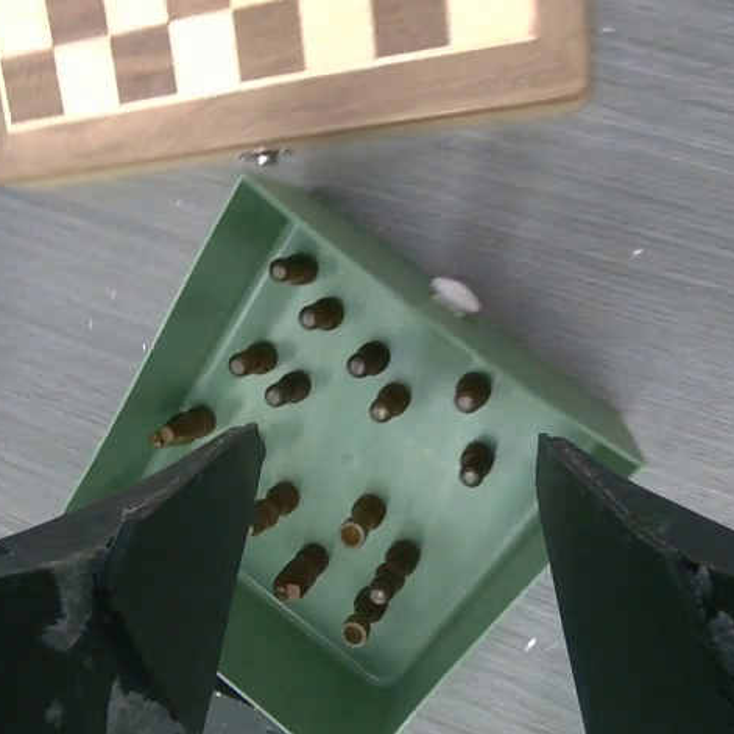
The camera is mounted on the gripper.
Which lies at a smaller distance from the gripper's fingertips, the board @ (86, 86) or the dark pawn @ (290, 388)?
the dark pawn
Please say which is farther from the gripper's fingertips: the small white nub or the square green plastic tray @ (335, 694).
the square green plastic tray
